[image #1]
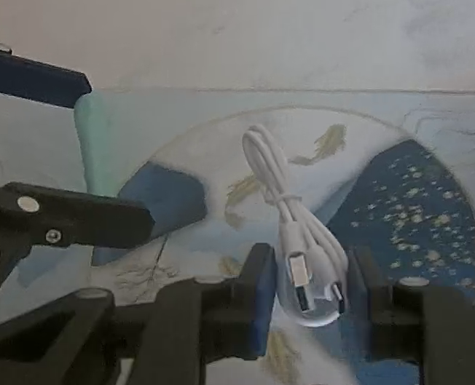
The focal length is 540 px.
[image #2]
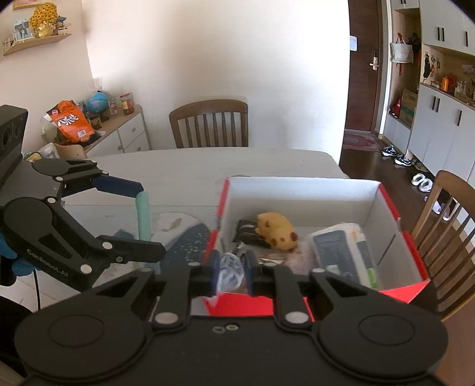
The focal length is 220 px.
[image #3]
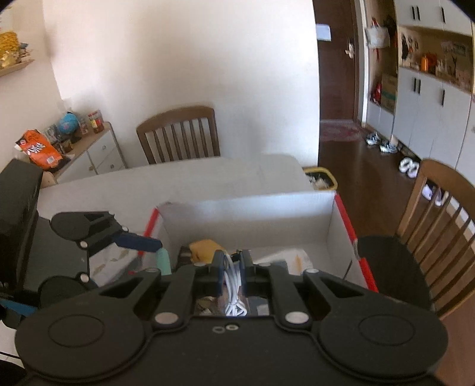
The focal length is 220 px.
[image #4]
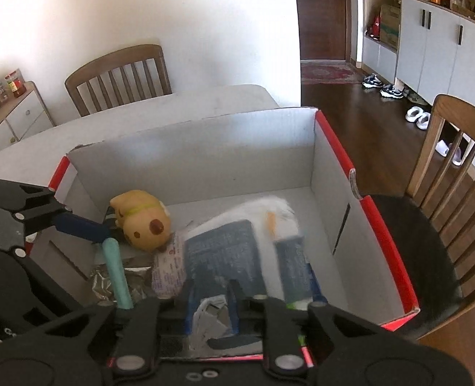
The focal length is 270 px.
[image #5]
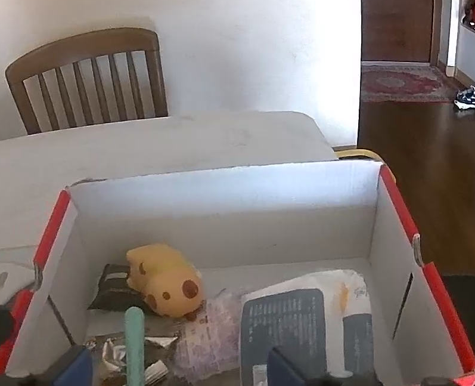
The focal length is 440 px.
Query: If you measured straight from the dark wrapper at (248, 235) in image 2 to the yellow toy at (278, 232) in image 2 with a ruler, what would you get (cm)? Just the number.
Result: 7.1
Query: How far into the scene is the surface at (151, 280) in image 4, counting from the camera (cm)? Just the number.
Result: 22.1
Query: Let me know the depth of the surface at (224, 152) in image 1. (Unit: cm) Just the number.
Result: 38.9
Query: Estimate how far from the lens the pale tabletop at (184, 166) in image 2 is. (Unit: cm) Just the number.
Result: 63.3
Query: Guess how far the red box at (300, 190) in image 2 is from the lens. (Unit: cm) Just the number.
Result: 36.6
